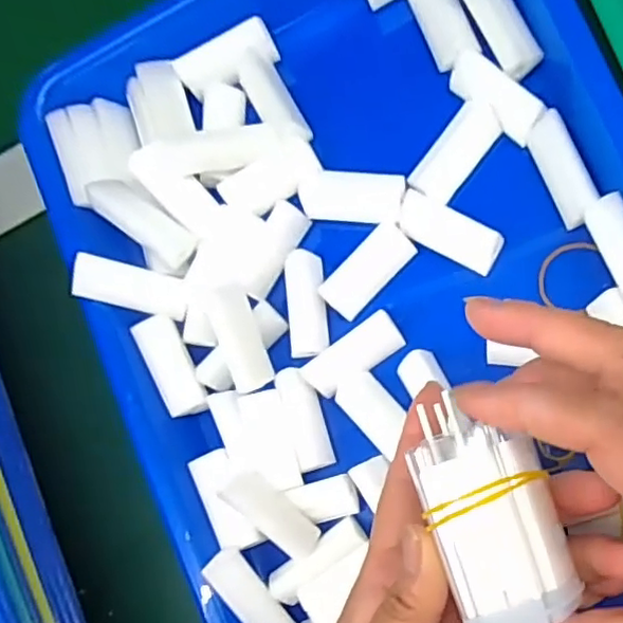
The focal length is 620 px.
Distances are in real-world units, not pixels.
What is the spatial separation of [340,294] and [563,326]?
13.9cm

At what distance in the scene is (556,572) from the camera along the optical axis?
0.505ft

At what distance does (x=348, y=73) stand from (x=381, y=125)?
0.027 metres

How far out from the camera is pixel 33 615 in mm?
271

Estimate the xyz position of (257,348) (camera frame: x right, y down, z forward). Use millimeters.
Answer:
(-19, 20, 294)

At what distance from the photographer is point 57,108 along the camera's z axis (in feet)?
1.167

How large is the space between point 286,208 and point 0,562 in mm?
192

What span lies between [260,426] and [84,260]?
3.92 inches

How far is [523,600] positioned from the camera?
0.151 meters

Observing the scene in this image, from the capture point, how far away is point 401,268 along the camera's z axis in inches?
11.51

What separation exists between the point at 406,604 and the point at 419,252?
16.4 centimetres

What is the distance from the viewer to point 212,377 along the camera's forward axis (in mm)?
306

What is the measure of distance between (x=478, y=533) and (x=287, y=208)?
19.4 centimetres

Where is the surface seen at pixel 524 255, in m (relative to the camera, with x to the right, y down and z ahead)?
(0.097, -0.024, 0.273)

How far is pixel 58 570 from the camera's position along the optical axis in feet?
0.969

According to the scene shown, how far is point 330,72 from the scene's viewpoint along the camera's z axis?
1.148ft

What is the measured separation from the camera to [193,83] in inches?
13.56

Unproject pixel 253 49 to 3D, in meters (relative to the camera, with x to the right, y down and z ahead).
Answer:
(-0.017, -0.112, 0.333)
